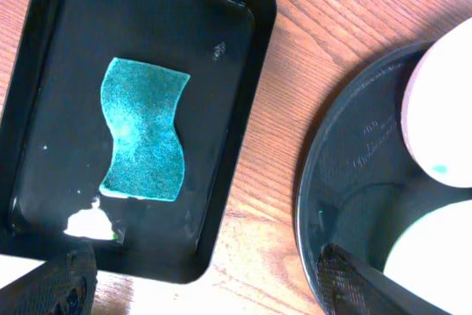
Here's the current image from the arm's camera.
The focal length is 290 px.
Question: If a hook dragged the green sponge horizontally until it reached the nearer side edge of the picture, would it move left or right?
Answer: left

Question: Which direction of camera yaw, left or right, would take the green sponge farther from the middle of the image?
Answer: right

